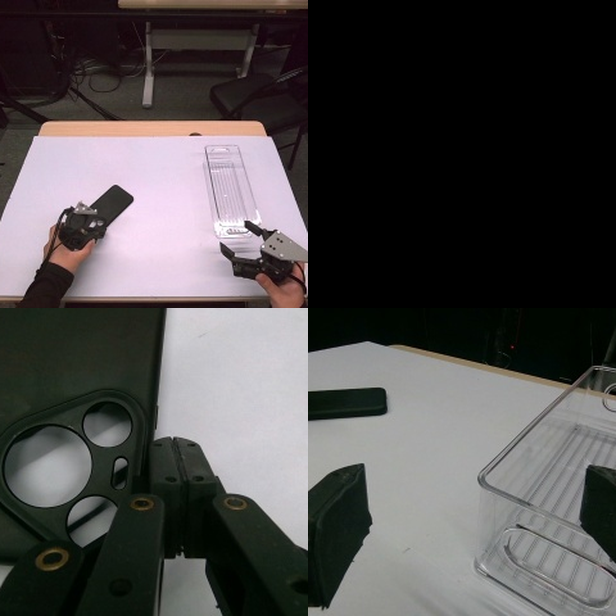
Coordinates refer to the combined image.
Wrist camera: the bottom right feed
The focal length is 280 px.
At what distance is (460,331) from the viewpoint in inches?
64.74

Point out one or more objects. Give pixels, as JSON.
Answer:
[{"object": "clear plastic bin", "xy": [538, 429]}]

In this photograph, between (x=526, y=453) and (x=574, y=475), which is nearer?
(x=526, y=453)

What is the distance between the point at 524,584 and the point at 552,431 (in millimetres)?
130

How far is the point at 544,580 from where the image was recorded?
156 millimetres

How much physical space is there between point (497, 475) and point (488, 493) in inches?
0.87

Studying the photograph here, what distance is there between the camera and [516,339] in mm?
1989

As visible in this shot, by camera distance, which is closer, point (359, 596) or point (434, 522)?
point (359, 596)

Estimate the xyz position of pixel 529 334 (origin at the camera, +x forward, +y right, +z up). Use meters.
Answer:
(1.919, 0.459, 0.874)

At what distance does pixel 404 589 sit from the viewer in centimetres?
16.8

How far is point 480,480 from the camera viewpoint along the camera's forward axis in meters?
0.140

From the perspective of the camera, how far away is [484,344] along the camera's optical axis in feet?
5.453

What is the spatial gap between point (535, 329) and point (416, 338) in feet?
2.632

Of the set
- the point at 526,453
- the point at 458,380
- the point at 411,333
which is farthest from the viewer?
the point at 411,333

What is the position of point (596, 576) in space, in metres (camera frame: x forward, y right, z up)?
(0.180, 0.085, -0.073)

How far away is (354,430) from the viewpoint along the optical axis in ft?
1.057

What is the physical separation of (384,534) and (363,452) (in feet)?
0.378

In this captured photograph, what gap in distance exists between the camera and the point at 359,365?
527mm
